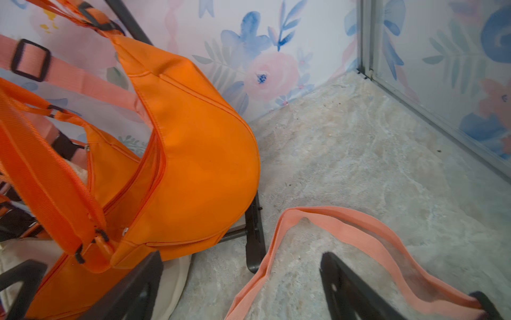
[INFO] the pale pink strap at (446, 309) distance along gripper axis: 1.6 inches
[INFO] left-right and up-down from the gripper's centerline to the pale pink strap at (446, 309): Right: 8.1 inches, down: 4.8 inches
